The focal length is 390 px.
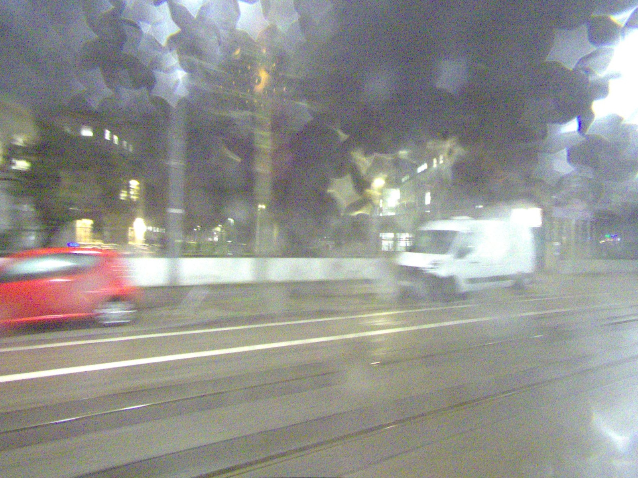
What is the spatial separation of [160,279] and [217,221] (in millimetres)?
13230

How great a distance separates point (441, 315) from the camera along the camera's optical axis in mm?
8841

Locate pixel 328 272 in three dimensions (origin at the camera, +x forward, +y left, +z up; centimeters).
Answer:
(1536, -37, -127)

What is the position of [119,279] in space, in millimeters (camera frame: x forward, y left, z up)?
(7371, 3817, -748)

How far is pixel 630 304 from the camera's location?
10.8 metres

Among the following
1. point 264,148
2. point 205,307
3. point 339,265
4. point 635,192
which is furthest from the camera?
point 635,192

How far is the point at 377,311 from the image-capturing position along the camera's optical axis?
929 centimetres

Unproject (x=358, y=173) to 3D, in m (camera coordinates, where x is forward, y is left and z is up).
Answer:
(24.93, -2.46, 3.99)

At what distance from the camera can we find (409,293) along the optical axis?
39.7 feet

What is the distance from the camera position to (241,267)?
44.1 ft

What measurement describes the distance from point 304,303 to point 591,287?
42.7ft

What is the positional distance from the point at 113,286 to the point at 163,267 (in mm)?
4900

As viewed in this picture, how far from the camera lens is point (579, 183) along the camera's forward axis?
26615 millimetres

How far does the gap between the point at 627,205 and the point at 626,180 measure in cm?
385

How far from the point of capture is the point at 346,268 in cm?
1580

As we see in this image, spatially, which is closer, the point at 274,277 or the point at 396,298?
the point at 396,298

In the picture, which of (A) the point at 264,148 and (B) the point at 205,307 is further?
(A) the point at 264,148

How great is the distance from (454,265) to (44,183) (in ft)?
47.3

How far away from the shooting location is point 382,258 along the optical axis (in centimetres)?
1679

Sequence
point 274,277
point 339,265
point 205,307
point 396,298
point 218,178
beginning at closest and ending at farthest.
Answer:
point 205,307 < point 396,298 < point 274,277 < point 339,265 < point 218,178

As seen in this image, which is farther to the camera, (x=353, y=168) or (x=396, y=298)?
(x=353, y=168)

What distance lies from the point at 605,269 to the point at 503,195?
2140 cm

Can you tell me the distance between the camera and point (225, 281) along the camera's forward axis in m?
13.1
